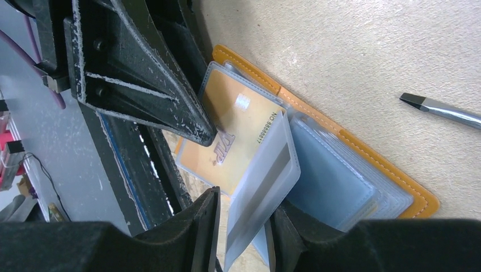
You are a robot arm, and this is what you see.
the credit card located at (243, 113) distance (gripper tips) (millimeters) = 43
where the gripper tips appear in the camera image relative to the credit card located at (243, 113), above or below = below
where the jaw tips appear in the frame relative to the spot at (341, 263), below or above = above
